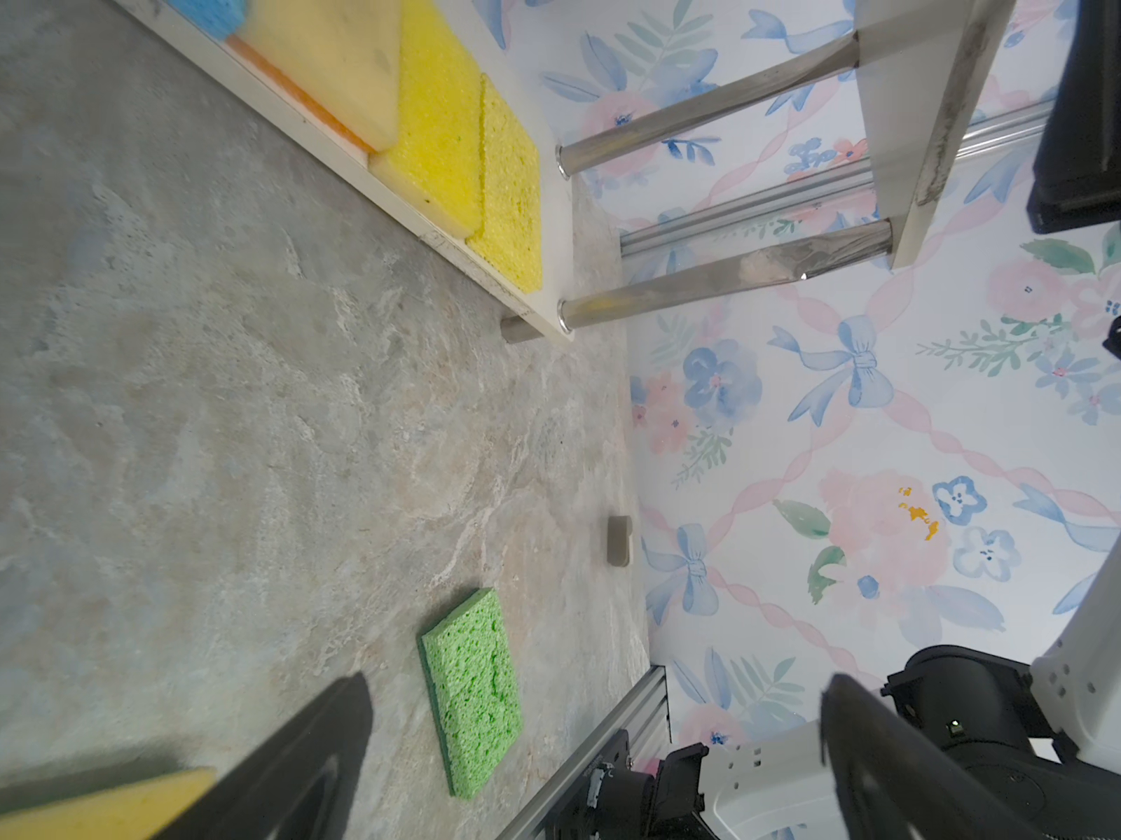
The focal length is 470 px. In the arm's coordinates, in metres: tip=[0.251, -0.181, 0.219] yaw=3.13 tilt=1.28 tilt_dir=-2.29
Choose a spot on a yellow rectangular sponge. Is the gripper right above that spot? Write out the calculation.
Yellow rectangular sponge: pixel (332, 42)
Where the gripper would land: (79, 668)
Offset right in the picture ≈ -0.016 m (measured parallel to the ground, though from here the point appears right of the landing spot)
Offset up in the picture ≈ 0.240 m
Picture right, in the arm's axes = (cos(yaw), sin(yaw)) = (cos(3.13), sin(3.13)) = (-1.000, 0.012)
Picture up, in the arm's axes = (-sin(yaw), cos(yaw)) = (-0.012, -1.000)
Move = offset right * picture right + offset up * picture up = -0.016 * (-1.000, 0.012) + 0.240 * (-0.012, -1.000) = (0.013, -0.240) m
New position = tip + move = (0.251, -0.181) + (0.013, -0.240) = (0.264, -0.421) m
Distance to move = sqrt(0.013^2 + (-0.240)^2) = 0.240 m
Lined up (within 0.02 m)? 0.240 >= 0.02, so no
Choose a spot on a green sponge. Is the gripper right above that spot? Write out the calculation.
Green sponge: pixel (467, 657)
Where the gripper would land: (79, 668)
Offset right in the picture ≈ 0.206 m
Offset up in the picture ≈ -0.010 m (measured parallel to the ground, though from here the point appears above the landing spot)
Picture right, in the arm's axes = (cos(yaw), sin(yaw)) = (cos(3.13), sin(3.13)) = (-1.000, 0.012)
Picture up, in the arm's axes = (-sin(yaw), cos(yaw)) = (-0.012, -1.000)
Move = offset right * picture right + offset up * picture up = 0.206 * (-1.000, 0.012) + (-0.010) * (-0.012, -1.000) = (-0.206, 0.012) m
New position = tip + move = (0.251, -0.181) + (-0.206, 0.012) = (0.045, -0.169) m
Distance to move = sqrt((-0.206)^2 + 0.012^2) = 0.206 m
Lined up (within 0.02 m)? 0.206 >= 0.02, so no
